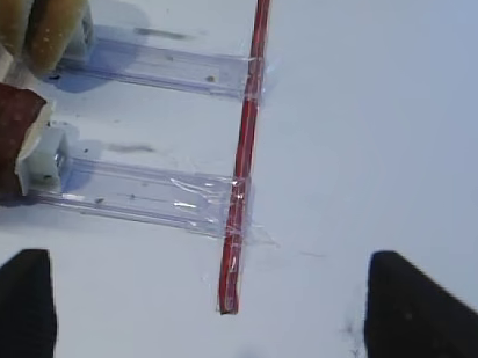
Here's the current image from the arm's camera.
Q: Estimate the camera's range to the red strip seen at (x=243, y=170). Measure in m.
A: Approximately 0.369 m.
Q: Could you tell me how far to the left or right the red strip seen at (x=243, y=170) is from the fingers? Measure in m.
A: Right 0.023 m.
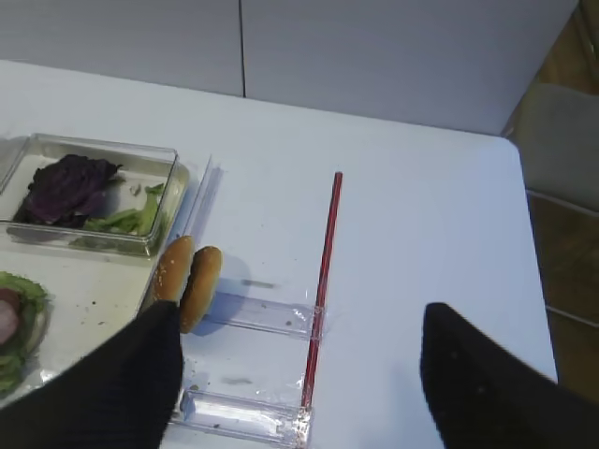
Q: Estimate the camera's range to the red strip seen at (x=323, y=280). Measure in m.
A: Approximately 0.552 m.
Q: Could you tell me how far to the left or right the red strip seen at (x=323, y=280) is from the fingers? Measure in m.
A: Right 0.028 m.
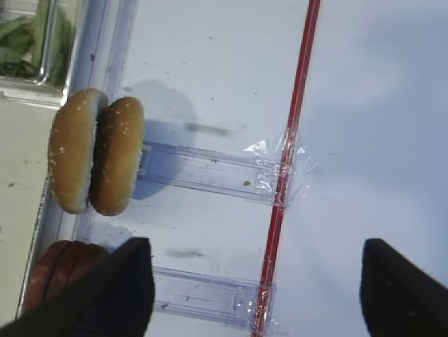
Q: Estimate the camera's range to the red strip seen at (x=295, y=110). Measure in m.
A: Approximately 0.355 m.
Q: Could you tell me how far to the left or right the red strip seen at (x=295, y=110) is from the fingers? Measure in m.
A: Right 0.037 m.
